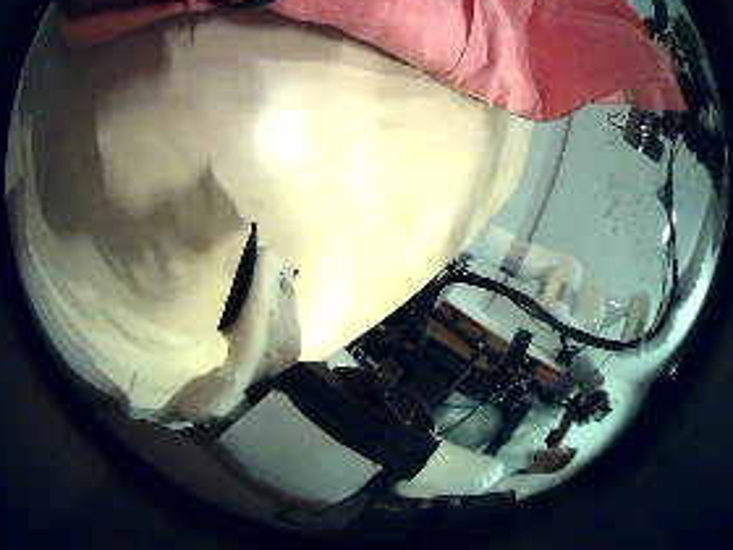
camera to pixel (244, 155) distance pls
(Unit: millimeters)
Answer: 58
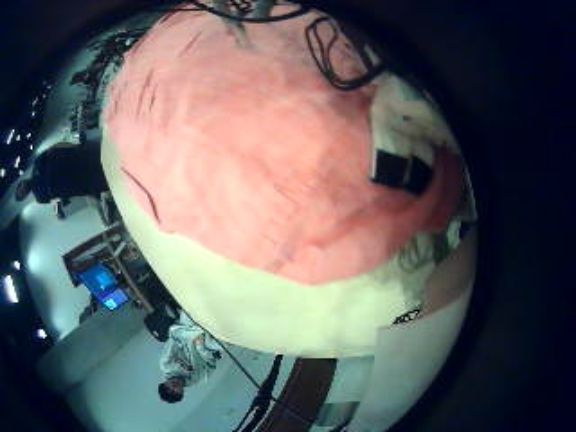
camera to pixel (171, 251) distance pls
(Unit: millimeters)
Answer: 221
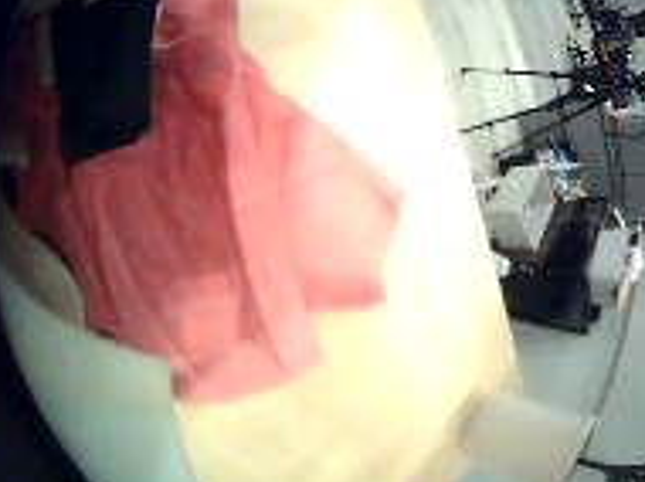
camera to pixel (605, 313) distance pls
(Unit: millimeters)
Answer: 741
